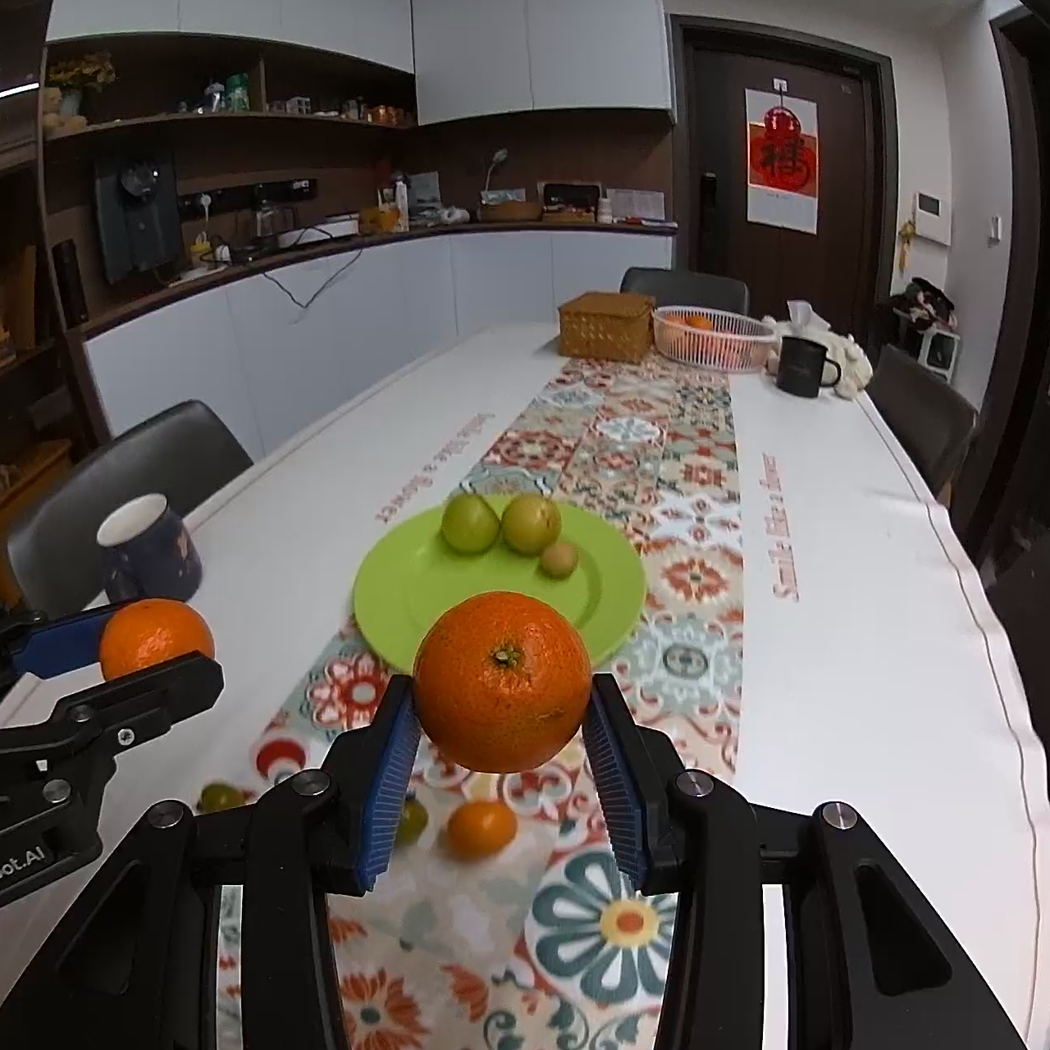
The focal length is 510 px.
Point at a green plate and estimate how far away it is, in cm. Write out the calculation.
Location: (409, 577)
Edge pixels: (354, 589), (646, 582)
Span in pixels = √((646 − 354)² + (589 − 582)²) = 292 px
True span ≈ 21.5 cm
Depth = focal length × true span ÷ span in pixels = 510 × 21.5 ÷ 292 = 37.6 cm
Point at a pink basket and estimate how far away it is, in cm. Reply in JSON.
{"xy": [732, 344], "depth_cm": 76.7}
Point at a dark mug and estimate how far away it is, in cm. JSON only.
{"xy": [149, 554], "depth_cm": 34.6}
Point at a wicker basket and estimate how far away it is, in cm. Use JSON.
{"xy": [600, 326], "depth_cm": 82.0}
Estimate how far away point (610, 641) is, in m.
0.316
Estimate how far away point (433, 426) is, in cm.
64.7
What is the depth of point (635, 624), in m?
0.325
